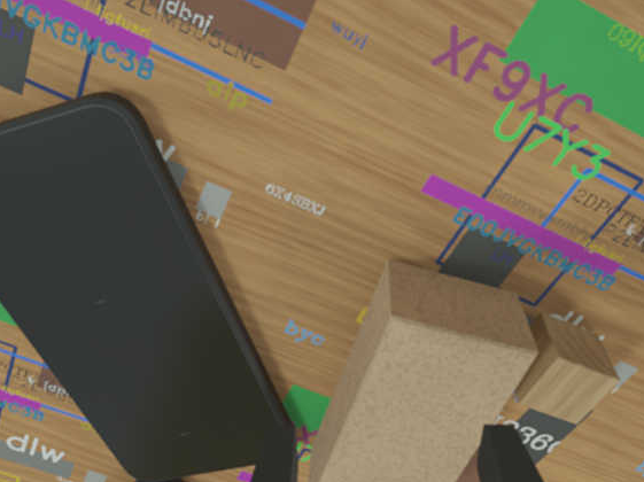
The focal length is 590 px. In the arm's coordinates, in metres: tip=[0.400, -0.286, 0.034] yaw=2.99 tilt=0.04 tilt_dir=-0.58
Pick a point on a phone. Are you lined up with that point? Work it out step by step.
Phone: pixel (107, 281)
Going straight down, the gripper lands at: (378, 248)
Gap right in the image ≈ -0.086 m
Gap up in the image ≈ -0.007 m
Image right, in the arm's axes = (cos(yaw), sin(yaw)) = (cos(2.99), sin(2.99)) = (-0.989, 0.151)
Image up, in the arm's axes = (-sin(yaw), cos(yaw)) = (-0.151, -0.989)
Move = gap right × image right + gap up × image up = -0.086 × (-0.989, 0.151) + (-0.007) × (-0.151, -0.989) = (0.086, -0.006) m
Goal = tip + move = (0.400, -0.286) + (0.086, -0.006) = (0.486, -0.292) m
Distance to move = √(0.086² + (-0.006)²) = 0.086 m
Lined up (within 0.02 m)? 0.086 ≥ 0.02, so no
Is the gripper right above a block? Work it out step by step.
Block: pixel (565, 371)
Going straight down, the gripper lands at: (378, 248)
Gap right in the image ≈ 0.057 m
Gap up in the image ≈ -0.030 m
Image right, in the arm's axes = (cos(yaw), sin(yaw)) = (cos(2.99), sin(2.99)) = (-0.989, 0.151)
Image up, in the arm's axes = (-sin(yaw), cos(yaw)) = (-0.151, -0.989)
Move = gap right × image right + gap up × image up = 0.057 × (-0.989, 0.151) + (-0.030) × (-0.151, -0.989) = (-0.052, 0.038) m
Goal = tip + move = (0.400, -0.286) + (-0.052, 0.038) = (0.348, -0.248) m
Distance to move = √((-0.052)² + 0.038²) = 0.064 m
Lined up (within 0.02 m)? 0.064 ≥ 0.02, so no
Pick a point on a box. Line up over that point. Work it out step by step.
Box: pixel (416, 395)
Going straight down, the gripper lands at: (378, 248)
Gap right in the image ≈ 0.011 m
Gap up in the image ≈ -0.034 m
Image right, in the arm's axes = (cos(yaw), sin(yaw)) = (cos(2.99), sin(2.99)) = (-0.989, 0.151)
Image up, in the arm's axes = (-sin(yaw), cos(yaw)) = (-0.151, -0.989)
Move = gap right × image right + gap up × image up = 0.011 × (-0.989, 0.151) + (-0.034) × (-0.151, -0.989) = (-0.006, 0.035) m
Goal = tip + move = (0.400, -0.286) + (-0.006, 0.035) = (0.394, -0.251) m
Distance to move = √((-0.006)² + 0.035²) = 0.036 m
Lined up already (within 0.02 m)? 0.036 ≥ 0.02, so no
